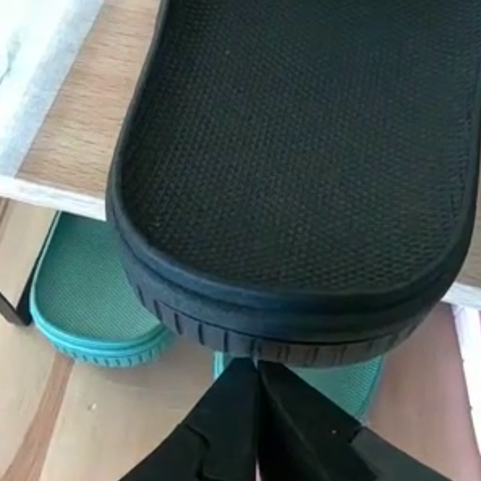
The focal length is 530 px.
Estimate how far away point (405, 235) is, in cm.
10.1
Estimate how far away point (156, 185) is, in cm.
10.7
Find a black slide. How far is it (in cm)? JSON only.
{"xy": [293, 182], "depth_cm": 10.7}
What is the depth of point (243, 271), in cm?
9.7
